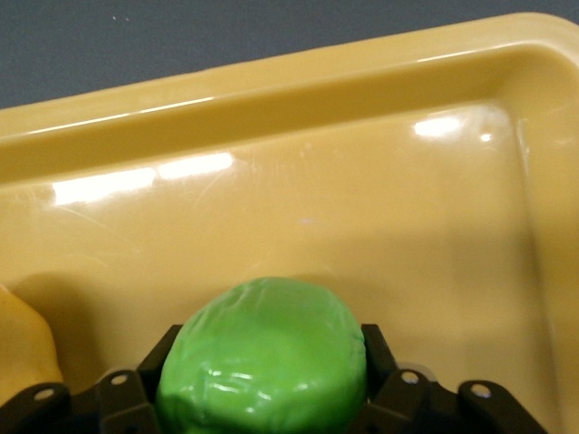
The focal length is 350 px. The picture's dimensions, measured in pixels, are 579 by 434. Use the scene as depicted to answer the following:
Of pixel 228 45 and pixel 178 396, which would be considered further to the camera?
pixel 228 45

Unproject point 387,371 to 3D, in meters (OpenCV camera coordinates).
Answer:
(0.032, 0.051, 0.116)

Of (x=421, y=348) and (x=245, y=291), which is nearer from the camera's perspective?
(x=245, y=291)

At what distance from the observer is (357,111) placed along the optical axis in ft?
0.519

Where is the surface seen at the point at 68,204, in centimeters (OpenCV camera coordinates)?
(-10.6, -0.6, 16.8)

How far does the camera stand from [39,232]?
0.554ft

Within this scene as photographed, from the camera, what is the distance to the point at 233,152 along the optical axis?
0.166 metres

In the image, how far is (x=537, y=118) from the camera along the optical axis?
5.91 inches

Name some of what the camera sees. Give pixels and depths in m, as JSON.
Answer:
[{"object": "apple", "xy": [263, 358], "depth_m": 0.104}]

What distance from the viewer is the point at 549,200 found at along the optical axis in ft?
0.494

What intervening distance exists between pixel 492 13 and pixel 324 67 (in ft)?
0.308

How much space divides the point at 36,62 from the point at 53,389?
0.152 m

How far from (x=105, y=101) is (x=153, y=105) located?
0.063 feet

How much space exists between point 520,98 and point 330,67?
0.285 feet

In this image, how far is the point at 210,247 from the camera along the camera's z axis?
166mm

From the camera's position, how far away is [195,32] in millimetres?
168

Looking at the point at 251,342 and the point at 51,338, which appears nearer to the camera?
the point at 251,342

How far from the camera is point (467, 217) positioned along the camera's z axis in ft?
0.530
